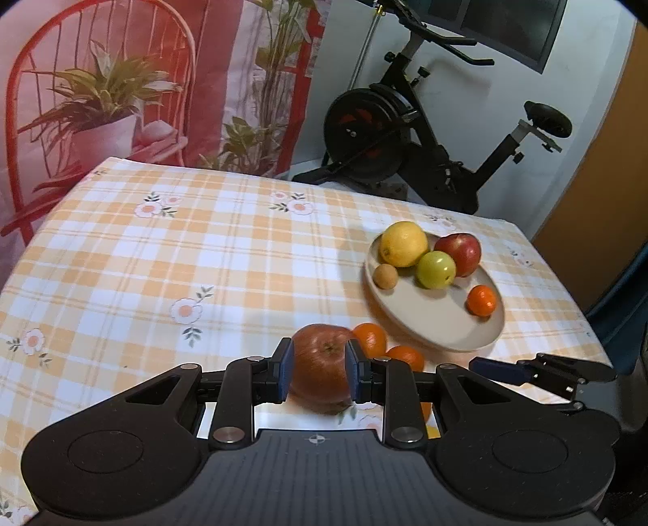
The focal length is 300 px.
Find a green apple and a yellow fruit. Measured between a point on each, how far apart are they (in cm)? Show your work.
Green apple: at (435, 269), depth ≈ 33.0 cm
Yellow fruit: at (403, 242), depth ≈ 34.2 cm
Offset across the image ≈ 4.7 cm
Depth offset = 34.2 - 33.0 = 1.2 cm
Straight-line distance = √(offset across the image² + depth offset²) = √(4.7² + 1.2²) = 4.9 cm
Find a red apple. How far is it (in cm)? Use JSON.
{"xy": [462, 247], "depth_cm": 34.7}
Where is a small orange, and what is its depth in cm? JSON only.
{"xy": [482, 300], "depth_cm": 32.7}
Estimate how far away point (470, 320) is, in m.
0.336
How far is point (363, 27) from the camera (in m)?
1.179
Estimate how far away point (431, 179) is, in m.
1.215
